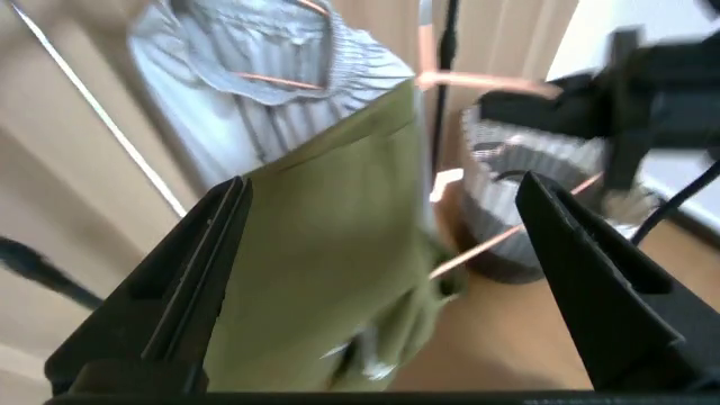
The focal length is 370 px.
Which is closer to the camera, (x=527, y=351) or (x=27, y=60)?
(x=27, y=60)

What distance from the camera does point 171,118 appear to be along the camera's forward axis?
54.0 centimetres

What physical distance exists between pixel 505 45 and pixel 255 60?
881 mm

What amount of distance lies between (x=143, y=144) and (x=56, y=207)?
0.585 ft

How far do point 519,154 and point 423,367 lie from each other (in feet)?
2.38

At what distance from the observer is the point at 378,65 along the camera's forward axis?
1.268 feet

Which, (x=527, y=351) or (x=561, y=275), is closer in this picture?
(x=561, y=275)

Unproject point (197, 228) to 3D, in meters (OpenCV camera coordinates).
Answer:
(-0.053, 0.009, 0.121)

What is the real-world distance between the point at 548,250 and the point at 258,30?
40.1 centimetres

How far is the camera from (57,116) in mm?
478

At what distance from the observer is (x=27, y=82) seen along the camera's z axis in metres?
0.44

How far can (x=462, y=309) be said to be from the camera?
118.4cm

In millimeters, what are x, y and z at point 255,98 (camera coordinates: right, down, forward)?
(-120, -124, 434)

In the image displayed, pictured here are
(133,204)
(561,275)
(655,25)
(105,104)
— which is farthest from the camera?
(655,25)

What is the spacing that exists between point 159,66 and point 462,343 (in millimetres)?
1071

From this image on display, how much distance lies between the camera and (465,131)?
1.02 meters

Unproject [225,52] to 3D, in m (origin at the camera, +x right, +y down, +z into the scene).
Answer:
(-0.161, -0.184, 0.446)

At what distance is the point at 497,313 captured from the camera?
116.5 centimetres

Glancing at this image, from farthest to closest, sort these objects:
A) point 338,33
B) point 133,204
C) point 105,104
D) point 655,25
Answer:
point 655,25 → point 133,204 → point 105,104 → point 338,33

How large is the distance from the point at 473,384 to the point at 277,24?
3.476 feet

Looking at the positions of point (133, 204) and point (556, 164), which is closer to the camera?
point (133, 204)

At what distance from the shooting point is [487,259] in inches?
44.79

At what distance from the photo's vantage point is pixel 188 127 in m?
0.55
